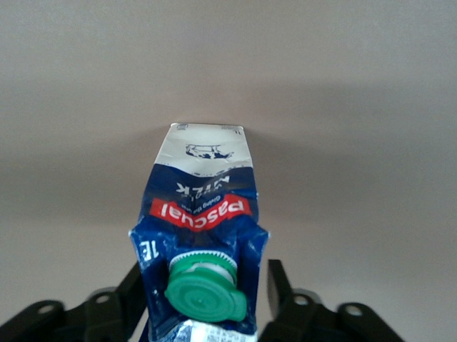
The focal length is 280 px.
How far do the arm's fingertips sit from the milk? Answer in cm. 4.9 centimeters
